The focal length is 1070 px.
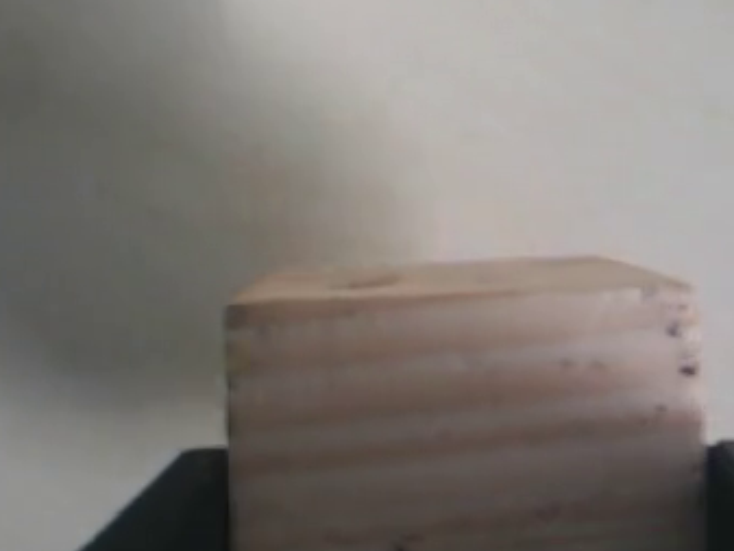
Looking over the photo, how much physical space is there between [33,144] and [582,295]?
4.48 inches

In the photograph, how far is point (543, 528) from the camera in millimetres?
96

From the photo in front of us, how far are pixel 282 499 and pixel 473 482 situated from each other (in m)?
0.019

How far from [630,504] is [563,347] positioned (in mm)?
17

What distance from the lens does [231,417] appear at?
10.7cm

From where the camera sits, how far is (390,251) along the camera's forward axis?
18.8 centimetres

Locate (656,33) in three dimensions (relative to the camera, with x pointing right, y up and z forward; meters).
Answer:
(0.051, 0.043, 0.184)

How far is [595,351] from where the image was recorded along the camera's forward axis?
106mm

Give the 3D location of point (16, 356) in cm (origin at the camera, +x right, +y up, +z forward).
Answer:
(-5.9, -1.3, 18.9)

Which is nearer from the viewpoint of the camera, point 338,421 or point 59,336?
point 338,421

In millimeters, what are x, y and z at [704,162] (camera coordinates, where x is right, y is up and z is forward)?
(60, 20, 186)

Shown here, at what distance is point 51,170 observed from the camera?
187mm

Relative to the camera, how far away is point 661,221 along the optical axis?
18.7 centimetres

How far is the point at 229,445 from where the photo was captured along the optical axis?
0.107 m

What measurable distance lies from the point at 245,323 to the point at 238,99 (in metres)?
0.087

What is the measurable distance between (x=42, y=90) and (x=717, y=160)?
0.117 meters

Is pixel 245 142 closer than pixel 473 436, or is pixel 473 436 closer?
pixel 473 436

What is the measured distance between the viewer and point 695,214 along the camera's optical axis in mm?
187

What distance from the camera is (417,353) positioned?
106 millimetres

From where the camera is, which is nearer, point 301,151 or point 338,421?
point 338,421
